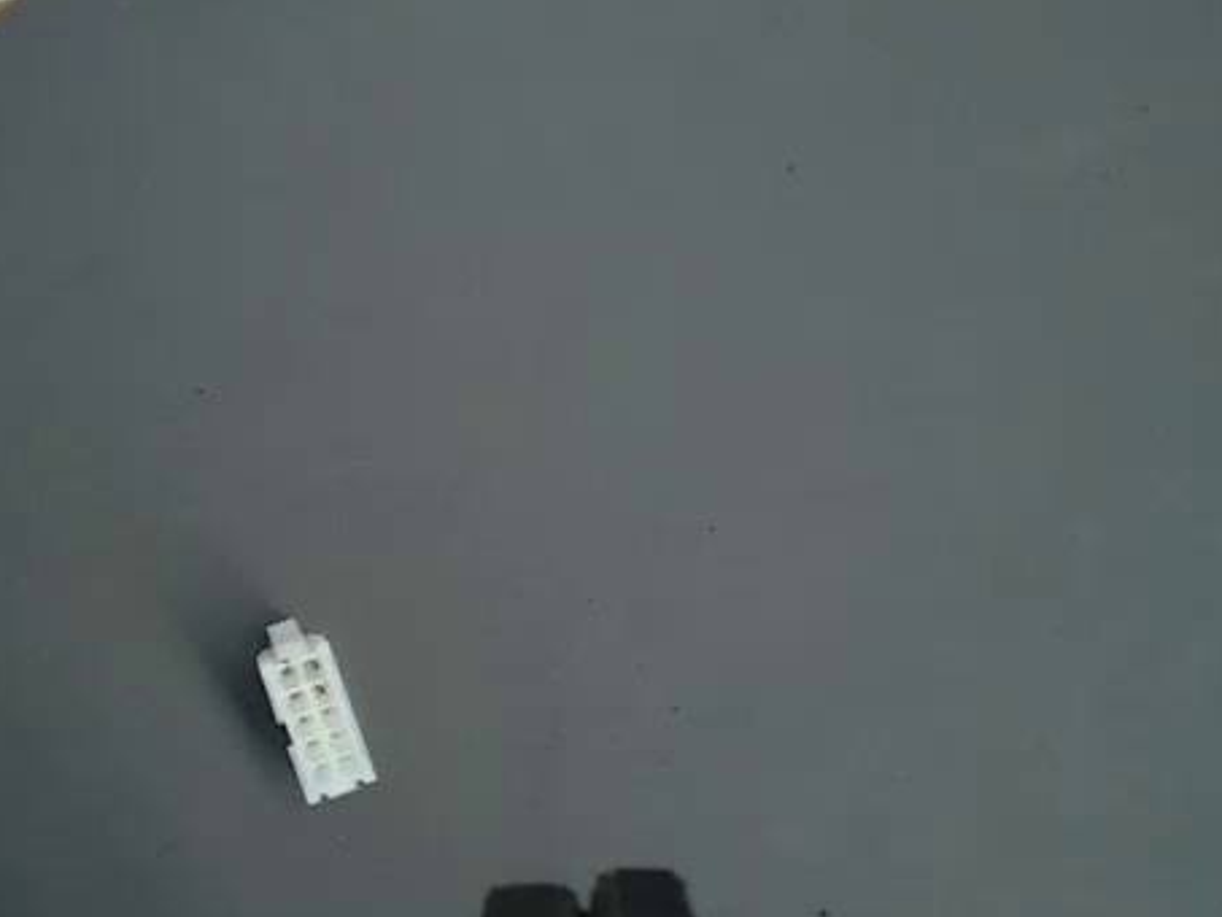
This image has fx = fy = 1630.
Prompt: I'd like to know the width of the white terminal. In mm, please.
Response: 12 mm

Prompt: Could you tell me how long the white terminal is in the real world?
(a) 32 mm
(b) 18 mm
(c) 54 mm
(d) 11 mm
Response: (a)

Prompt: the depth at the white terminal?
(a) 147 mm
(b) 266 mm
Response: (b)

